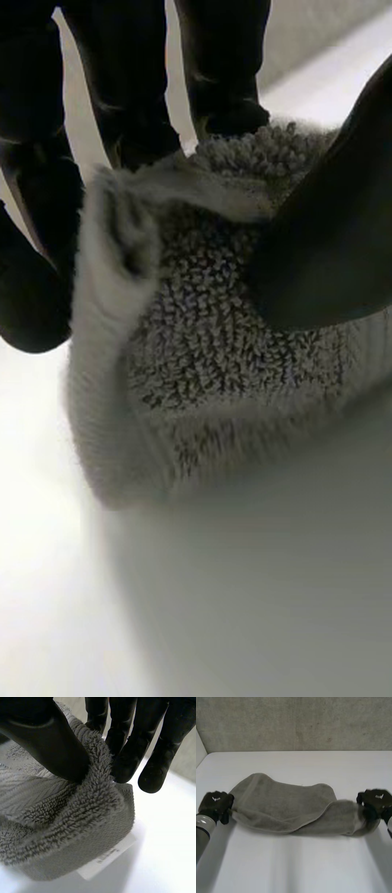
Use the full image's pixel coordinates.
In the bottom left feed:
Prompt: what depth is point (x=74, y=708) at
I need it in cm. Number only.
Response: 74.5

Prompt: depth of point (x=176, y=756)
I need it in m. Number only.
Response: 0.600

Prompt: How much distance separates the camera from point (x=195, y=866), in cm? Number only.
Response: 30.8

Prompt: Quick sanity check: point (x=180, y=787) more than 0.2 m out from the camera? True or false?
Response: true

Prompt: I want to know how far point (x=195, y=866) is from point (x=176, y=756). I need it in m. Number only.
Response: 0.421

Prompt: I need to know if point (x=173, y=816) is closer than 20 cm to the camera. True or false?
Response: false

